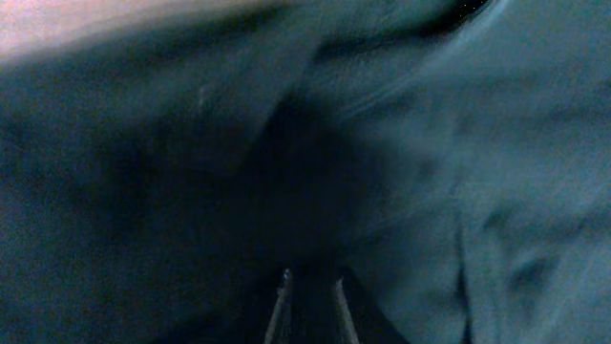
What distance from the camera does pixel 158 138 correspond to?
108 mm

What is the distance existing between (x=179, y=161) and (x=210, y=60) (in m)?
0.04

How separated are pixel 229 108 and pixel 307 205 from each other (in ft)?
0.14

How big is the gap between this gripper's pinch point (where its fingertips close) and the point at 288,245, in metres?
0.01

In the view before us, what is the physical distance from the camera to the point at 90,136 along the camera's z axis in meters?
0.11

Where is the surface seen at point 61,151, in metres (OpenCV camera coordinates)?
(-0.084, -0.007, 0.105)

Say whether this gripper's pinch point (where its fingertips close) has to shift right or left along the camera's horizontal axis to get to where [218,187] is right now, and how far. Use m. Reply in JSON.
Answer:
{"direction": "left", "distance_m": 0.030}

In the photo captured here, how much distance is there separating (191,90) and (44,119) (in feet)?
0.16

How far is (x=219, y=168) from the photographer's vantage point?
0.355 feet

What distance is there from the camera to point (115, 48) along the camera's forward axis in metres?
0.10

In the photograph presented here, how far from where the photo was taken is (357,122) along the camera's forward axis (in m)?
0.11

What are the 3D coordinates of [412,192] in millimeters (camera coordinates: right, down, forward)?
(38, 7, 112)

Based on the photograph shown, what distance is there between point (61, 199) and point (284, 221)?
0.08m

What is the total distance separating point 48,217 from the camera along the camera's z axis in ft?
0.34

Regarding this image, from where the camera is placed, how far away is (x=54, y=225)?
0.339ft

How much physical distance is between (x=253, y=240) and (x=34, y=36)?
0.10 metres

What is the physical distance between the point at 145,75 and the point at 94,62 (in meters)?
0.02

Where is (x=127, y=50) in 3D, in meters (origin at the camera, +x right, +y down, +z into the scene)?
(-0.062, -0.042, 0.105)

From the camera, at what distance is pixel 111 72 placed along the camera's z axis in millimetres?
105

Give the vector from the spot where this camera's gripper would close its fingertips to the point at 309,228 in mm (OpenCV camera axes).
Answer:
(2, -14, 12)

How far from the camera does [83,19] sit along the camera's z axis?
10.5 centimetres
